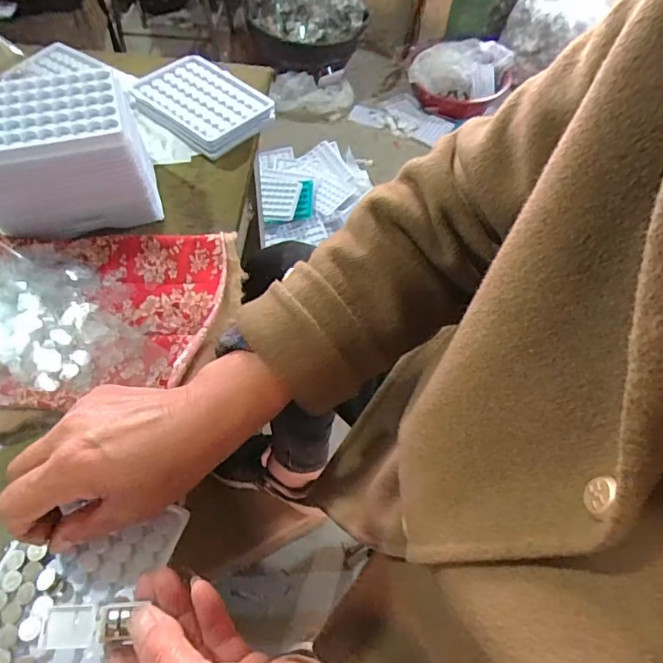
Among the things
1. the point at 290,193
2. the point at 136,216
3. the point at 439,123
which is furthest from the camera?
the point at 439,123

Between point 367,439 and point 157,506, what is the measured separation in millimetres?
232

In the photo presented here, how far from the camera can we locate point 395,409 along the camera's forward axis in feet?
1.539

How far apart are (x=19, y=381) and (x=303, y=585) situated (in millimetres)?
749

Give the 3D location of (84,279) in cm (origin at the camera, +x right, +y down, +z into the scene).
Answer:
(-20.0, -4.2, 39.4)

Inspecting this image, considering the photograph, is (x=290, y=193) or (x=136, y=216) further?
(x=290, y=193)

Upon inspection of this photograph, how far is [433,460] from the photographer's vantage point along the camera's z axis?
23.3 centimetres

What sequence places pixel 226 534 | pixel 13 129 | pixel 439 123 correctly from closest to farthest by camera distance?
pixel 13 129, pixel 226 534, pixel 439 123

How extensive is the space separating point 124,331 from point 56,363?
1.99 inches

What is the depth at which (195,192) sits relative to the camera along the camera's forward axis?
0.471 metres

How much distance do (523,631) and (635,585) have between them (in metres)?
0.043

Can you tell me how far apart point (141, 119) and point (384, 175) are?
3.636 ft

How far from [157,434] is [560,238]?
22.5 cm

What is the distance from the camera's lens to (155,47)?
1.725 meters

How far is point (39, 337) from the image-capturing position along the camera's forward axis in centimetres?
35.9

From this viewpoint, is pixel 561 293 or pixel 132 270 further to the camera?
pixel 132 270

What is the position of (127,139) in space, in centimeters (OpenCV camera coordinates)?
(-15.5, -14.5, 37.0)

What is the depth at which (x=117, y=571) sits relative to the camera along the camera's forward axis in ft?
0.973

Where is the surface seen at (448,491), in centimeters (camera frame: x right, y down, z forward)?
(5.4, 7.4, 22.7)

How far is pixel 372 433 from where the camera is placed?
1.540 feet

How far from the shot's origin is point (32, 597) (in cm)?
28.0

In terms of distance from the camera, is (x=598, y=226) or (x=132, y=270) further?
(x=132, y=270)

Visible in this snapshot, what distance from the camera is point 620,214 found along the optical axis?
7.11 inches
